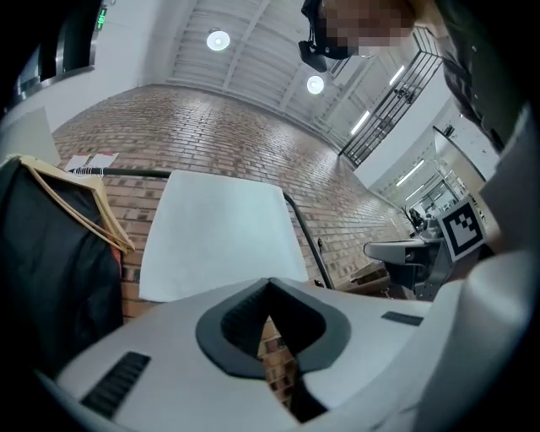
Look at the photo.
> Point 386,239: less than 400 cm from camera?
Yes.
> I need to know which of point 343,247 and point 305,197 is farther from the camera. Reply in plain English.
Between point 343,247 and point 305,197, the one lying at greater depth is point 305,197.
> Along the viewing direction, how far away is the rail near 304,224? Reply in plain English.
The rail near 304,224 is at a depth of 47.5 cm.
> Along the viewing direction, how far away is the cloth near 220,232? Reply in plain English.
In camera coordinates, the cloth near 220,232 has a depth of 32.0 cm.
> Where along the depth axis is point 270,101, counting from the camera? Reply in plain English.
Seen from the camera, point 270,101 lies at a depth of 335.9 cm.
> Estimate the distance from the camera to point 267,227. Reply in plain English.
The camera depth at point 267,227 is 39.3 cm.
> Which object has the greater depth, point 367,161 or point 165,237? Reply in plain English.
In this photo, of point 367,161 and point 165,237, the more distant one is point 367,161.
